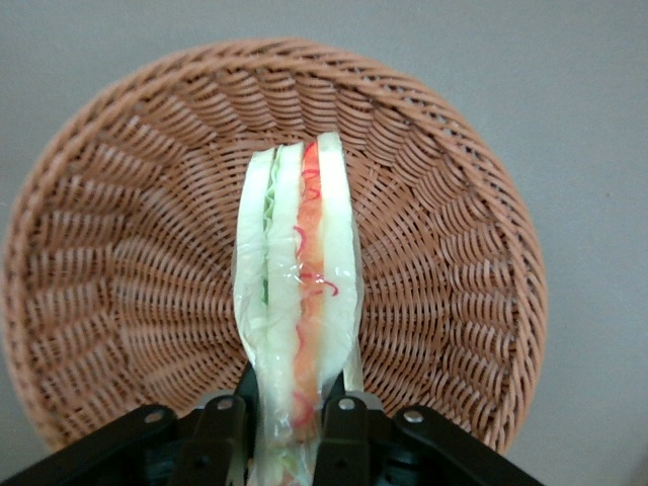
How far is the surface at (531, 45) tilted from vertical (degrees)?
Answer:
90 degrees.
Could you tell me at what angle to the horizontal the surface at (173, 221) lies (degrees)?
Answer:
2 degrees.
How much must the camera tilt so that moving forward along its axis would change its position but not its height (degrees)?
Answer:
82 degrees.
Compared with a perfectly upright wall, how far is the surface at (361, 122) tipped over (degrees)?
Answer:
29 degrees.
